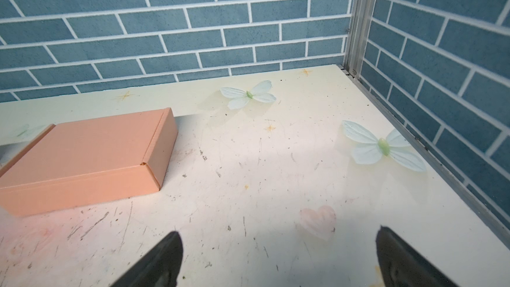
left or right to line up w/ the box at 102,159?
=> left
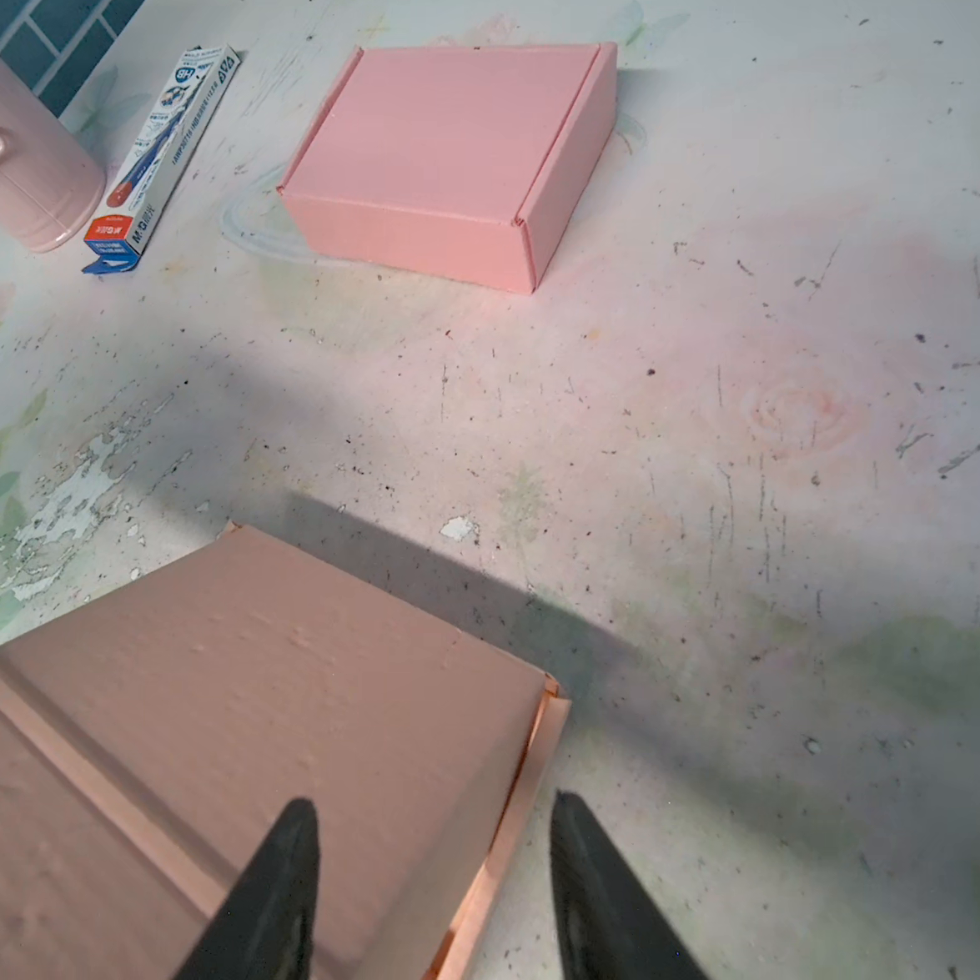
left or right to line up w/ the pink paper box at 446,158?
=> right
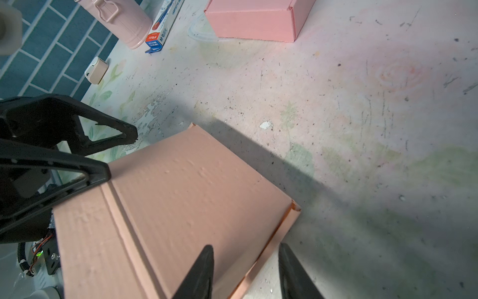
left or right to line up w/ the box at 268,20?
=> right
